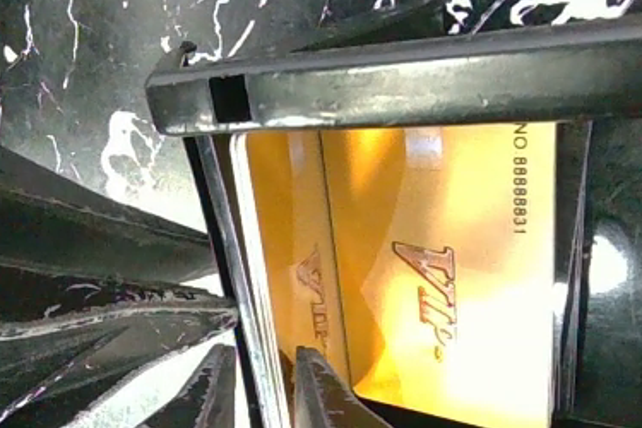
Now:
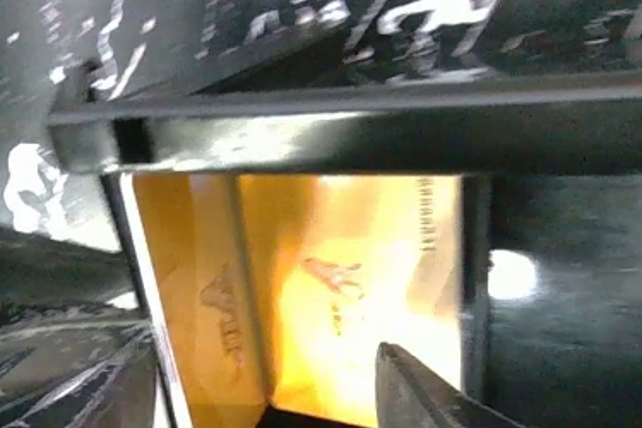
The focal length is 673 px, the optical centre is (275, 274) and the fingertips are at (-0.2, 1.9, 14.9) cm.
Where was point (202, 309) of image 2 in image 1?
[296, 286]
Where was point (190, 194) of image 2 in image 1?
[288, 170]
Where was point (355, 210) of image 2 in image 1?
[445, 191]
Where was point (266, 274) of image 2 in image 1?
[355, 257]
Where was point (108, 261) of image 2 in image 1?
[198, 241]
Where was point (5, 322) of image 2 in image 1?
[109, 301]
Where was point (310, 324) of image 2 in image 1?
[397, 311]
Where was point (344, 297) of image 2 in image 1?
[432, 282]
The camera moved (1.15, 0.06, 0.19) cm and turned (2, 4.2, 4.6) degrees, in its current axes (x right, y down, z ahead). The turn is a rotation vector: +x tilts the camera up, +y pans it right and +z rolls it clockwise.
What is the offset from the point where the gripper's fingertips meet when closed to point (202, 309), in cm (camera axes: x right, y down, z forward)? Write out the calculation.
Match in image 1: (296, 286)
Lens distortion: small
Without the rotation = (296, 286) rotated by (-2, -4.2, -4.6) degrees = (249, 310)
Disparity in x = 249 − 202 = 47 px
Pixels from centre = 249 − 275 = -26 px
Depth = (focal length × move right − pixels from centre × move ahead) ÷ disparity = (673 × 1.15 − (-26) × 0.19) ÷ 47 = (773.95 − (-4.94)) ÷ 47 = 778.89 ÷ 47 = 16.6 cm
Right of the camera = (x − centre x) × depth ÷ focal length = (202 − 275) × 16.6 ÷ 673 = -1.8 cm
Down from the camera = (y − centre y) × depth ÷ focal length = (309 − 274) × 16.6 ÷ 673 = 0.9 cm
Offset = (right, down, depth) − fingertips = (-1.8, 0.9, 16.6) − (-0.2, 1.9, 14.9) = (-1.6, -1.0, 1.7) cm
Between the fingers? no
